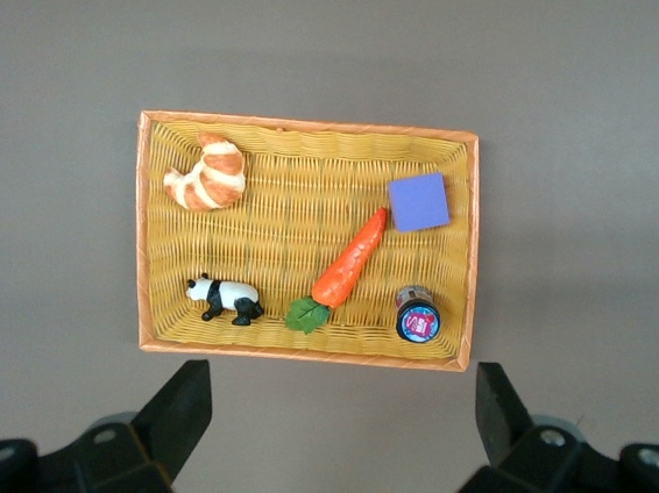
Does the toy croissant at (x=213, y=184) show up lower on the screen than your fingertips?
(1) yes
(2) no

(2)

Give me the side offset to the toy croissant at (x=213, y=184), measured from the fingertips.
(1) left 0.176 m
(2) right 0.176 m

(1)

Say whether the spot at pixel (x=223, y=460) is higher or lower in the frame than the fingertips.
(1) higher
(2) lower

(2)

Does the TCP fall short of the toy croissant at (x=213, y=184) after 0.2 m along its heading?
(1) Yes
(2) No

(1)

